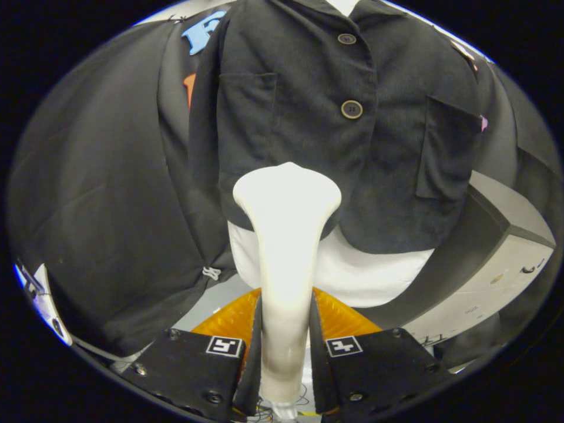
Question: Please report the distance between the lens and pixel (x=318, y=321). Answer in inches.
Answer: 3.3 inches

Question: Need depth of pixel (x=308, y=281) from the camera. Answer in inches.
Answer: 4.5 inches

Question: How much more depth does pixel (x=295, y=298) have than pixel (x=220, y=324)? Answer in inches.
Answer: 0.9 inches

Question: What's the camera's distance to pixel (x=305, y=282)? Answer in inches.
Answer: 4.4 inches

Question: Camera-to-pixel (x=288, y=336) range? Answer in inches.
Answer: 3.5 inches

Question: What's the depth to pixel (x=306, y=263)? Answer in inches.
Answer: 4.7 inches

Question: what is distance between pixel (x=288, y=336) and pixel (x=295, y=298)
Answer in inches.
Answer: 1.2 inches

